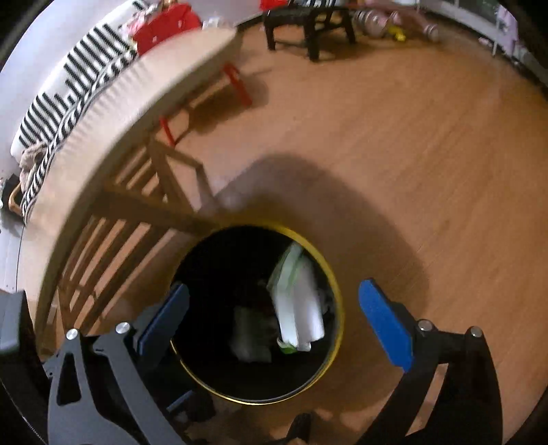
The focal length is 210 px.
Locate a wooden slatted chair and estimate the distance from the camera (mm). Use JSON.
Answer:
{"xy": [136, 212], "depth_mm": 261}

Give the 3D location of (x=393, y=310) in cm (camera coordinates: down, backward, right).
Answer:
(3.7, -7.5, 5.1)

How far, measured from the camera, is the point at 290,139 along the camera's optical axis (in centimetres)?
66.4

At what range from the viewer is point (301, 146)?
0.640 meters

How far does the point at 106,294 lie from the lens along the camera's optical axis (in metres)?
0.390

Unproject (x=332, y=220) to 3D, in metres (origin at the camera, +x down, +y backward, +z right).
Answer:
(-0.010, -0.536, 0.151)

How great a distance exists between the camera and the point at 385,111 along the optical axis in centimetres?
60.8

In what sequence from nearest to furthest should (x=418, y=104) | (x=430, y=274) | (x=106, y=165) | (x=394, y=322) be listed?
(x=394, y=322)
(x=106, y=165)
(x=430, y=274)
(x=418, y=104)

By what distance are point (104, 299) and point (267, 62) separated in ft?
4.267

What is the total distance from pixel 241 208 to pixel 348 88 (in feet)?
2.117

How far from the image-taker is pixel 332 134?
2.055ft

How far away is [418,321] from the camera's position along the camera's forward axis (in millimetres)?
65

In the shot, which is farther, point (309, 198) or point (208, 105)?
point (208, 105)

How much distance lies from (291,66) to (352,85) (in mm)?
363

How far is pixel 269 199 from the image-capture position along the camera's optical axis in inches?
23.84

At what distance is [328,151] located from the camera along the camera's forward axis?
1.997 ft

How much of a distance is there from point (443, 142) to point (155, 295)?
3.703 ft

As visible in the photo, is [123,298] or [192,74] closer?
[192,74]
